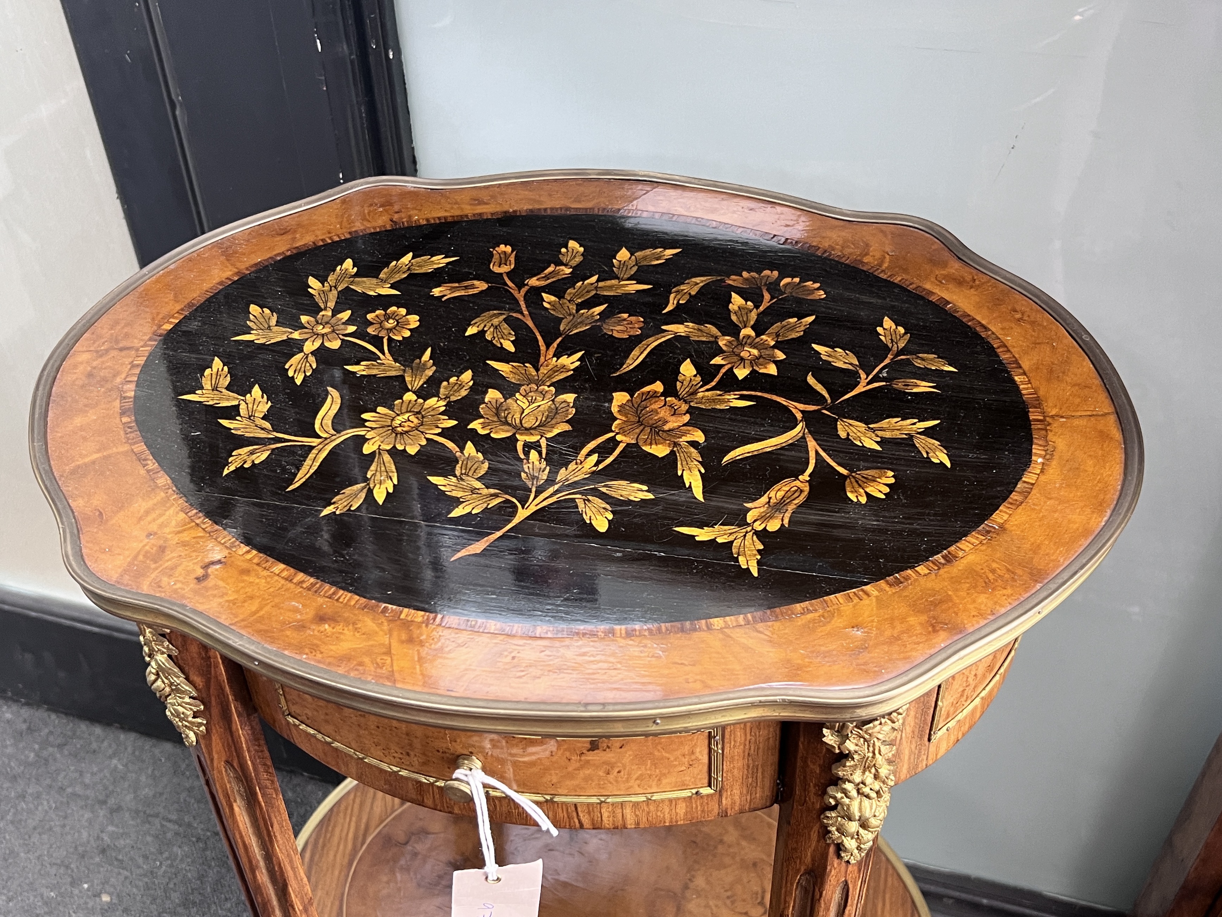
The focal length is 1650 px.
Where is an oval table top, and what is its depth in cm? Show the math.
Pixel: (588, 454)
Edge pixels: (32, 437), (1135, 462)
Apparent span = sqrt((1135 - 32)^2 + (462 - 437)^2) = 1103 px
True span: about 49.5 cm
Depth = focal length * true span / apparent span = 1650 * 49.5 / 1103 = 74.0 cm
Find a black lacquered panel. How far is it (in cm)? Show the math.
Pixel: (582, 422)
Edge pixels: (136, 404), (1028, 434)
Apparent span = sqrt((1028 - 136)^2 + (434 - 404)^2) = 893 px
True span: about 41.1 cm
Depth = focal length * true span / apparent span = 1650 * 41.1 / 893 = 75.9 cm
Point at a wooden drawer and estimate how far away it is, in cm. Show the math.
Pixel: (540, 764)
Edge pixels: (262, 713), (771, 786)
Apparent span = sqrt((771 - 262)^2 + (786 - 713)^2) = 514 px
True span: about 21.6 cm
Depth = focal length * true span / apparent span = 1650 * 21.6 / 514 = 69.3 cm
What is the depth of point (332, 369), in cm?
79.8
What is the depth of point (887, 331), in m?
0.816
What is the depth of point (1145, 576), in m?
1.023
